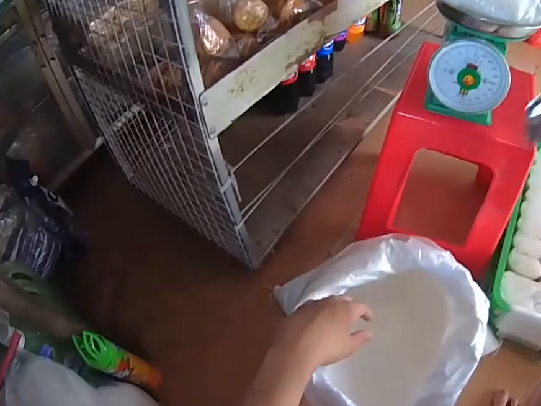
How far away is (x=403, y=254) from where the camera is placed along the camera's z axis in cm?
67.6

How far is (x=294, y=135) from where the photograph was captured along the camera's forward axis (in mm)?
1153

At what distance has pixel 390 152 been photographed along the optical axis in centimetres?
70.8

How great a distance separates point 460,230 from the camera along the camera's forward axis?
3.768 feet

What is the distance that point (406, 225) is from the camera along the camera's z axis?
1.109 m

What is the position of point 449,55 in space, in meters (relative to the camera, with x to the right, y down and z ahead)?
(0.278, -0.244, 0.540)

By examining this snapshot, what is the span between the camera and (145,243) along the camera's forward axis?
3.570 ft

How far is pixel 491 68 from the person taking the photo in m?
0.517

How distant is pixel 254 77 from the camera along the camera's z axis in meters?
0.540

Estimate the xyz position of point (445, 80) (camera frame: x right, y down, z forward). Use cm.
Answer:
(28.2, -20.8, 56.8)

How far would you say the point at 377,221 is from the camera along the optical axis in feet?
2.826
